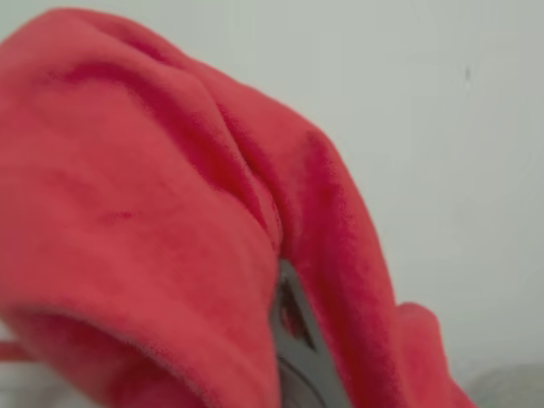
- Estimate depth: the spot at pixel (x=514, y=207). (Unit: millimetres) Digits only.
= 563
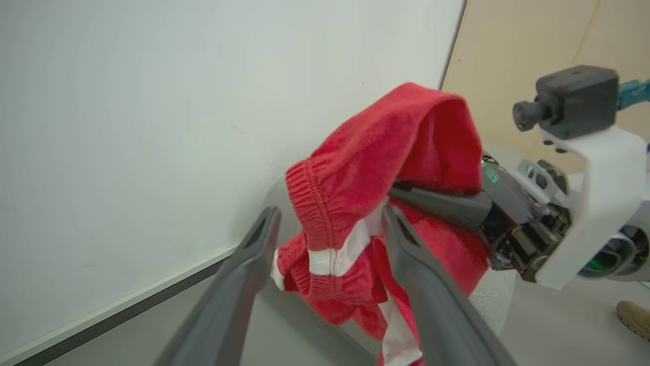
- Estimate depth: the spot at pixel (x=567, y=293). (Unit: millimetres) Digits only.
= 867
